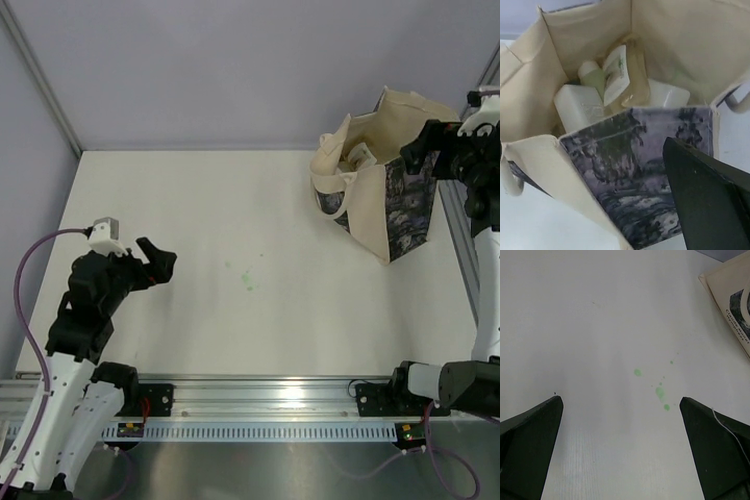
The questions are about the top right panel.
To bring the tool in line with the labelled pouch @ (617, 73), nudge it right.
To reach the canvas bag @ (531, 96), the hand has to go left.
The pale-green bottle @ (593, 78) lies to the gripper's right.
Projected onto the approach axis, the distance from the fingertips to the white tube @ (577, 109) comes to 220 mm.
